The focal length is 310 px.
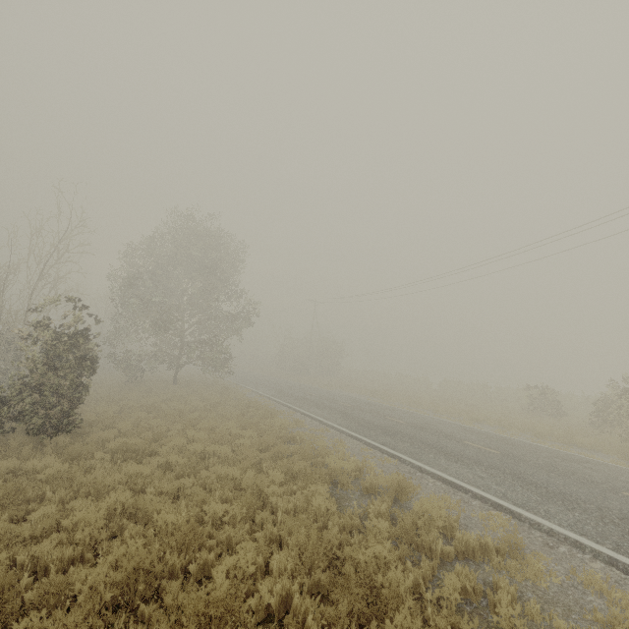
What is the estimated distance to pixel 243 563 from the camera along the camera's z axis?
4.82 meters

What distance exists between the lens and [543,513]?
23.8 ft

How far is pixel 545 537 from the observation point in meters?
6.55

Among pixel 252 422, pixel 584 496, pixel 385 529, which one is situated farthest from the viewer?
pixel 252 422

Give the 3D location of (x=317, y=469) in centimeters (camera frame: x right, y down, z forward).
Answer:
(9, 423, 860)

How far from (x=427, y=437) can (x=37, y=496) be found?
41.7 feet

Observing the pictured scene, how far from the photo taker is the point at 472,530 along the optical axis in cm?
671

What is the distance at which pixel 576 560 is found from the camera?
230 inches

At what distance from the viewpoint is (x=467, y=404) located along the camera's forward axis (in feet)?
79.4

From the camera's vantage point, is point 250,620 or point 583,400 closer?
point 250,620

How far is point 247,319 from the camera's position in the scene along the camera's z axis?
25.9 meters

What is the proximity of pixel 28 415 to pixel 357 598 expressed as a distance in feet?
35.0

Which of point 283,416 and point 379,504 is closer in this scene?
point 379,504

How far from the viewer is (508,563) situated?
546 centimetres

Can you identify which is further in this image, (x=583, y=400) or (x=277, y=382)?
(x=277, y=382)

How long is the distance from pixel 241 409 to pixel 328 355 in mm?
30038

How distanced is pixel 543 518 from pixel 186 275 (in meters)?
26.5

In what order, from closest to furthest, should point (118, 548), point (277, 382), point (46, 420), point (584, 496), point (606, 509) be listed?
point (118, 548)
point (606, 509)
point (584, 496)
point (46, 420)
point (277, 382)

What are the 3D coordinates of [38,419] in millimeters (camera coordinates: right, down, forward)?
(-8923, 3388, 10180)

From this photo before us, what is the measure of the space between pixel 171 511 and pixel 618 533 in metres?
9.13

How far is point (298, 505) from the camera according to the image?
7.20 m
